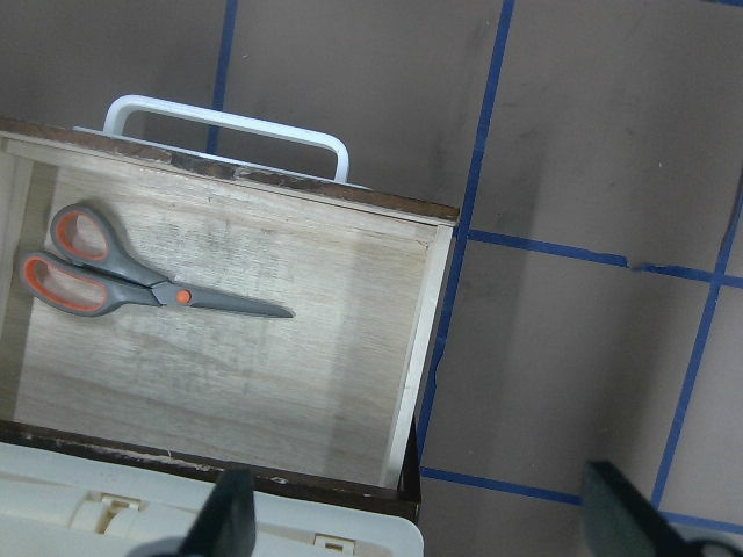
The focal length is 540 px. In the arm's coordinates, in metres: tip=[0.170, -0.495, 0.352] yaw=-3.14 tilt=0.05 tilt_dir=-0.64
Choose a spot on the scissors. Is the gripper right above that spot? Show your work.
Scissors: pixel (114, 279)
Spot straight below the gripper: (405, 338)
Offset right in the picture ~ -0.211 m
Offset up in the picture ~ 0.045 m
Picture right, in the arm's axes = (cos(yaw), sin(yaw)) = (cos(-3.14), sin(-3.14)) = (-1.000, -0.002)
Picture up, in the arm's axes = (-sin(yaw), cos(yaw)) = (0.002, -1.000)
Move = offset right * picture right + offset up * picture up = -0.211 * (-1.000, -0.002) + 0.045 * (0.002, -1.000) = (0.211, -0.045) m
Target = tip + move = (0.170, -0.495) + (0.211, -0.045) = (0.381, -0.540) m
Distance to move = sqrt(0.211**2 + (-0.045)**2) = 0.216 m
Lined up (within 0.02 m)? 0.216 >= 0.02, so no
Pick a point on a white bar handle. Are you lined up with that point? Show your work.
White bar handle: pixel (124, 105)
Spot straight below the gripper: (405, 338)
Offset right in the picture ~ -0.184 m
Offset up in the picture ~ 0.163 m
Picture right, in the arm's axes = (cos(yaw), sin(yaw)) = (cos(-3.14), sin(-3.14)) = (-1.000, -0.002)
Picture up, in the arm's axes = (-sin(yaw), cos(yaw)) = (0.002, -1.000)
Move = offset right * picture right + offset up * picture up = -0.184 * (-1.000, -0.002) + 0.163 * (0.002, -1.000) = (0.184, -0.163) m
Target = tip + move = (0.170, -0.495) + (0.184, -0.163) = (0.354, -0.658) m
Distance to move = sqrt(0.184**2 + (-0.163)**2) = 0.246 m
Lined up (within 0.02 m)? 0.246 >= 0.02, so no
